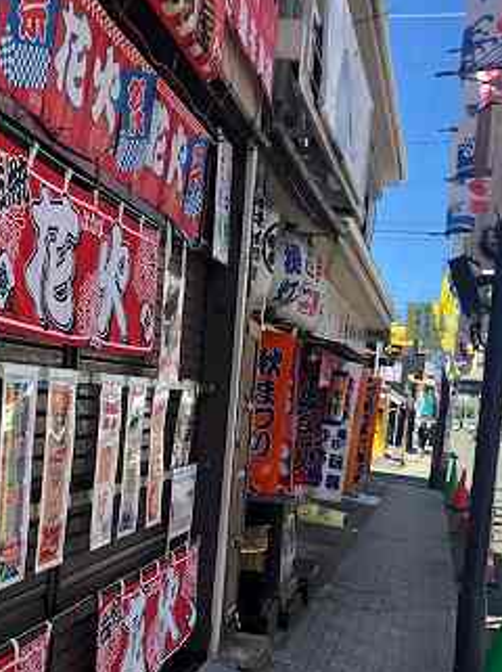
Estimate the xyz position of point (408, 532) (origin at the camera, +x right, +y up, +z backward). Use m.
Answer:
(2.90, -3.60, -17.11)

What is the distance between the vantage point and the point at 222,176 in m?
6.49

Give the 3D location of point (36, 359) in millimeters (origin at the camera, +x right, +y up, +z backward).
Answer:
(-881, -97, -3898)

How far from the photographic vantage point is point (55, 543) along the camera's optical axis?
405cm

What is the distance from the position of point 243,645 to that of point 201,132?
3.96 meters

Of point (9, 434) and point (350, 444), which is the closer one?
point (9, 434)

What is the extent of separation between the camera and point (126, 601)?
16.5ft

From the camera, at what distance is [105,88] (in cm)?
419

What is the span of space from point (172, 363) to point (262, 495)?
113 inches

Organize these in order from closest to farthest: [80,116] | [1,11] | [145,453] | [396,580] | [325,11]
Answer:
[1,11] < [80,116] < [145,453] < [325,11] < [396,580]

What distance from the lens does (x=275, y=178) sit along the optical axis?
8635 millimetres

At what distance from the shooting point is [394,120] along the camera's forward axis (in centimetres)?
1797

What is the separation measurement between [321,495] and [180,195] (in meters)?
7.59

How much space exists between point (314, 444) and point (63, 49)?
30.7ft

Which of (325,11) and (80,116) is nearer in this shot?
(80,116)

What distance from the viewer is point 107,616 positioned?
4743mm

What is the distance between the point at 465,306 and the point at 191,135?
15448 mm

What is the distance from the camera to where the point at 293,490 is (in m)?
8.72

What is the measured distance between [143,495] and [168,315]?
106cm

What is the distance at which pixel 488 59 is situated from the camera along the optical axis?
7703 millimetres

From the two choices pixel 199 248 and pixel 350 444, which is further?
pixel 350 444

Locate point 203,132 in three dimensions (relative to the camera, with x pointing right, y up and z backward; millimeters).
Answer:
(-287, 1222, -5937)

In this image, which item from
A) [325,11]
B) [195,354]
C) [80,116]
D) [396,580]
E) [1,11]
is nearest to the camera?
[1,11]
